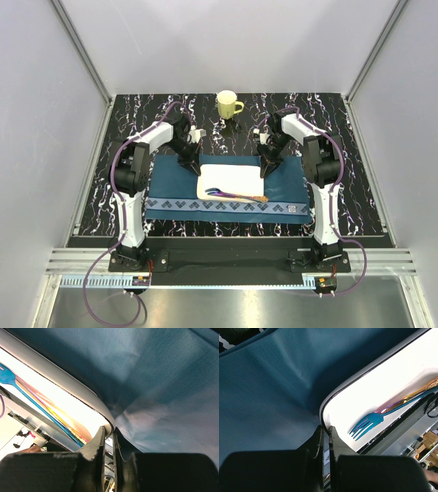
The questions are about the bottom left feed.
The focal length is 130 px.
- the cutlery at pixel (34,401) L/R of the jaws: left
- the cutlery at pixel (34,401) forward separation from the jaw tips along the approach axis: 0.07 m
